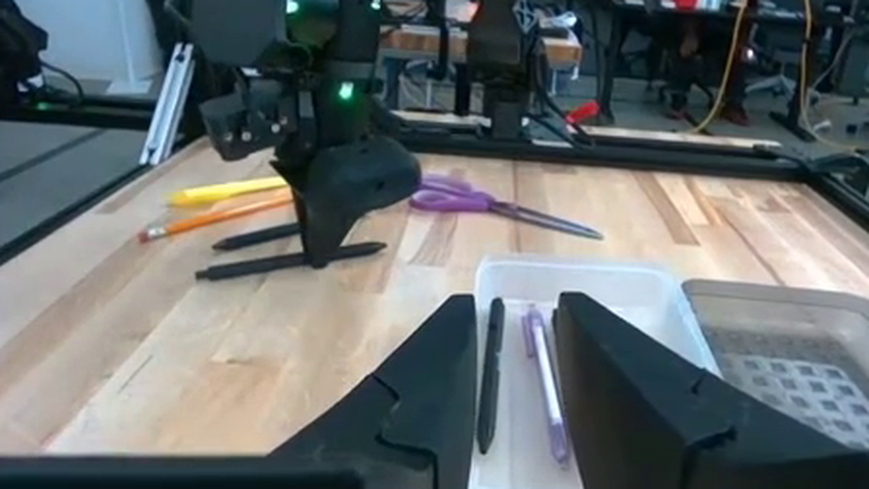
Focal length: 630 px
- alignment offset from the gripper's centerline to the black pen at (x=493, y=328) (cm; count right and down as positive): (0.3, 14.9)
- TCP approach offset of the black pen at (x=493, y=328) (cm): 25.8
